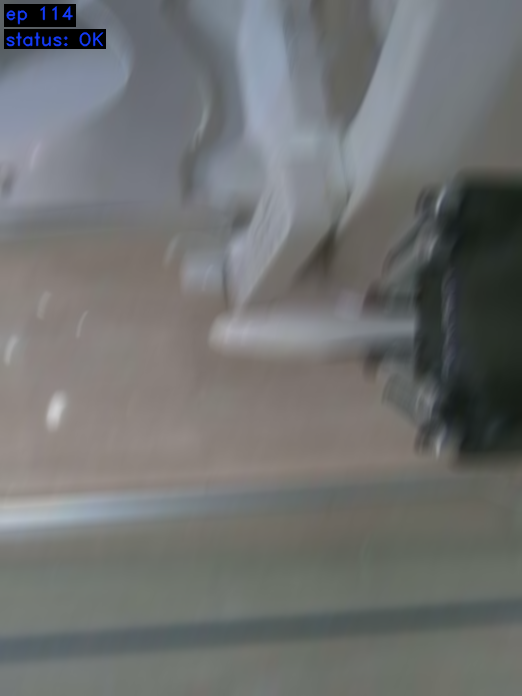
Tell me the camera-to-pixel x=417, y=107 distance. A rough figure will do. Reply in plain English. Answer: The depth is 268 mm.
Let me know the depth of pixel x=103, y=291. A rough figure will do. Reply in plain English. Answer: It's roughly 758 mm from the lens.
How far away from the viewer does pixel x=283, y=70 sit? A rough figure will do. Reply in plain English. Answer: Estimated at 427 mm.
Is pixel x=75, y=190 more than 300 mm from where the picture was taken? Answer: yes
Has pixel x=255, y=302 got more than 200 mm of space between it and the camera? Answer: yes
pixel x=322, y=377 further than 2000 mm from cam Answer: no
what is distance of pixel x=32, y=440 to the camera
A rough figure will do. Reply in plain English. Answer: The camera is 715 mm from pixel x=32, y=440.
